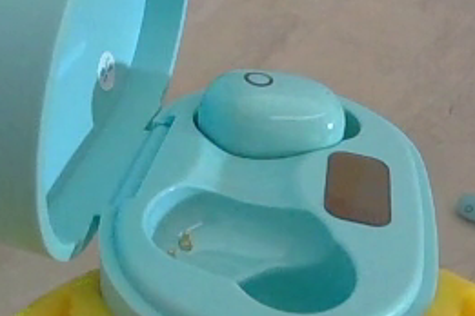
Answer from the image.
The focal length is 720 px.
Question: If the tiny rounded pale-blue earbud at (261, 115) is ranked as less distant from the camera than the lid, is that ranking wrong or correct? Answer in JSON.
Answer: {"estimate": "wrong"}

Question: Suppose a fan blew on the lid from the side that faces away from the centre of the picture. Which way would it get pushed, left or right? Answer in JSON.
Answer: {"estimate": "right"}

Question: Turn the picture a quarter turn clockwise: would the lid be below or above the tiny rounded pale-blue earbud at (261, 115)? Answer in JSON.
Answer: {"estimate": "above"}

